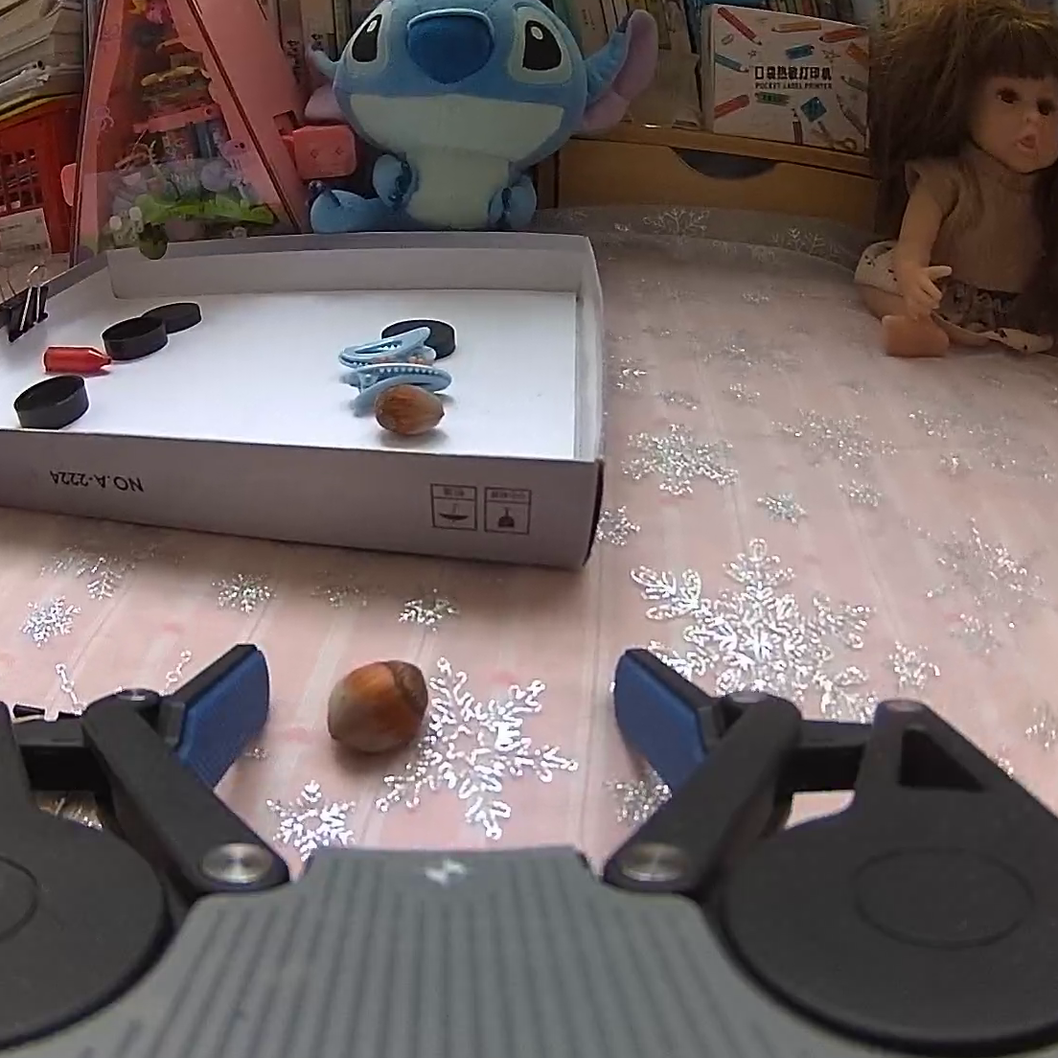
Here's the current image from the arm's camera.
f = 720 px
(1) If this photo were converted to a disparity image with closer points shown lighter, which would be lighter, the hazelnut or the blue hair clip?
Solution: the hazelnut
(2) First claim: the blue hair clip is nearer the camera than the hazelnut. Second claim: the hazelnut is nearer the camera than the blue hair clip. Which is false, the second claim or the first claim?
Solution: the first claim
